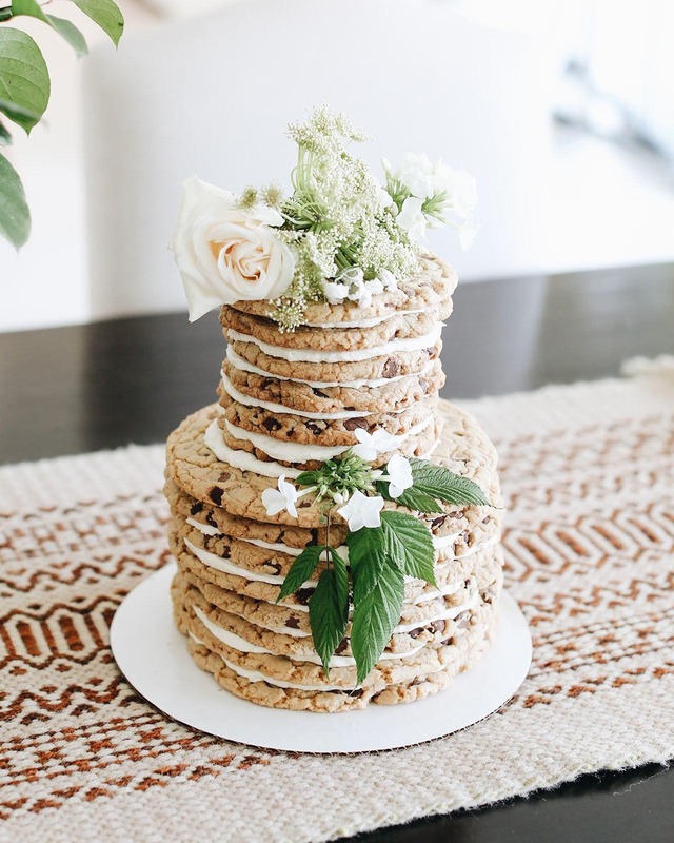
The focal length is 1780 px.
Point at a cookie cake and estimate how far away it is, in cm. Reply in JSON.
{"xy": [330, 440], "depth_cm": 103.8}
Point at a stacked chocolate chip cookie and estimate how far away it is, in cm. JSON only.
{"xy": [295, 437], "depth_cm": 104.2}
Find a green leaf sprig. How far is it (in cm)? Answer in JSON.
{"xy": [372, 554], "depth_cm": 101.8}
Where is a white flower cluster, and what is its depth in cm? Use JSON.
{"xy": [316, 227], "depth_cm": 100.9}
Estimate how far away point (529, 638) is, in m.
1.173
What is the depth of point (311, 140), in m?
1.008
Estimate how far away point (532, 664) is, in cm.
115.3
